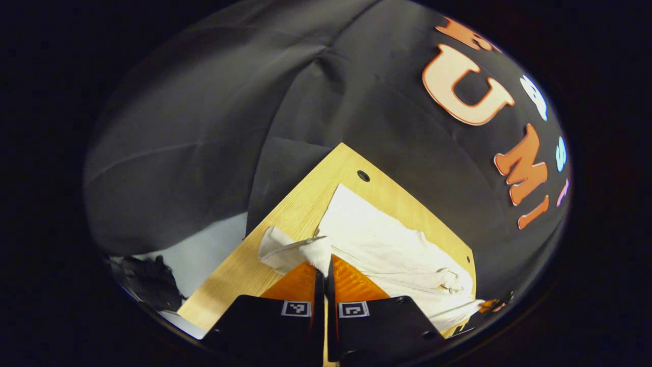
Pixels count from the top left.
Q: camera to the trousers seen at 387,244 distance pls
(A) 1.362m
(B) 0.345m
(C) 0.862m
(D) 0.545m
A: B
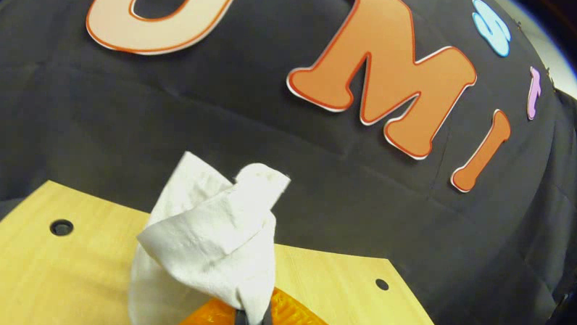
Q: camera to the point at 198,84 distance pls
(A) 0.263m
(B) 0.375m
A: B
